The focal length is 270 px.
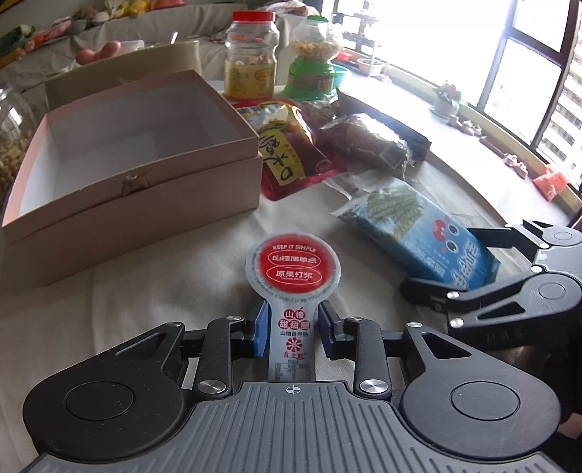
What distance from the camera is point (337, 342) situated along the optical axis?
9.7 cm

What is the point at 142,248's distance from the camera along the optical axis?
18.3cm

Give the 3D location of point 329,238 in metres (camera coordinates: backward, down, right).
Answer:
(-0.210, 0.001, 0.030)

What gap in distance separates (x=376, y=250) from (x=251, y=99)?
0.304 meters

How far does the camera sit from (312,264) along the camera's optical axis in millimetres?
157

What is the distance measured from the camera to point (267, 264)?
0.513 feet

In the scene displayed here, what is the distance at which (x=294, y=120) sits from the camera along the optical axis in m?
0.279

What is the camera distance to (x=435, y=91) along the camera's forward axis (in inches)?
83.53

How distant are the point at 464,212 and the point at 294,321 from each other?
0.778ft

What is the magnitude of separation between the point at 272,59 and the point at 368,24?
3.318m

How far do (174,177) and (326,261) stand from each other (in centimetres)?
10.9

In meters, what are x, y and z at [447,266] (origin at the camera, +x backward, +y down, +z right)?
(-0.179, 0.022, 0.116)

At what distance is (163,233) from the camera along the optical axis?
0.602 ft

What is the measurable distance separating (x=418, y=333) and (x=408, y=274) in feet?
0.391

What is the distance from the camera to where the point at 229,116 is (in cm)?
20.4

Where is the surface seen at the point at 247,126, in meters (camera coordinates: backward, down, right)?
(-0.180, -0.077, -0.030)

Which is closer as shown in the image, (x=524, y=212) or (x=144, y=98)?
(x=144, y=98)

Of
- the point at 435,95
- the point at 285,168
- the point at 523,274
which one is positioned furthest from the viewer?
the point at 435,95

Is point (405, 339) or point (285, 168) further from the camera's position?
point (285, 168)

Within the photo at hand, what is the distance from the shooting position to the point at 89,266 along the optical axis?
162 millimetres

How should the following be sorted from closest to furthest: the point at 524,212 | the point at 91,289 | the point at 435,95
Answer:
1. the point at 91,289
2. the point at 524,212
3. the point at 435,95

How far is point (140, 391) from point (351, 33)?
391.5cm
